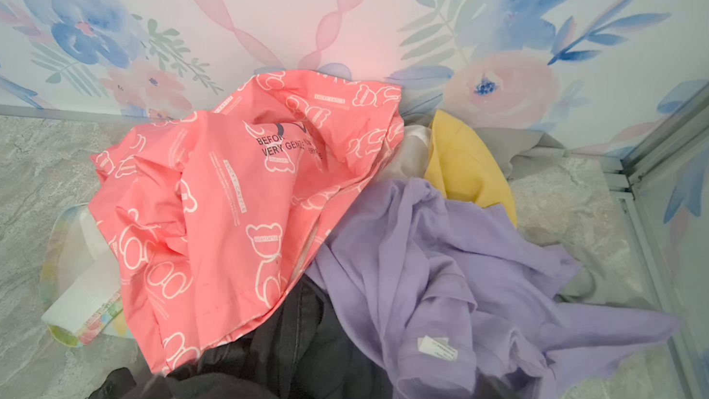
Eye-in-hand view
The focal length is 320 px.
Operator: Does moving the cloth @ [464, 170] to the image centre require decreasing its x-coordinate?
Robot: yes
Operator: Suppose the coral-pink printed garment @ [233, 219] gets bumped leftward in the photo. Does that move it toward the centre?
Robot: no
Operator: Of left or right, which half of the picture lacks the part of the coral-pink printed garment @ [233, 219]?
Robot: right
Operator: Should a centred tool travel away from or towards the left side of the frame to grab the cloth @ [464, 170]?
Robot: away from
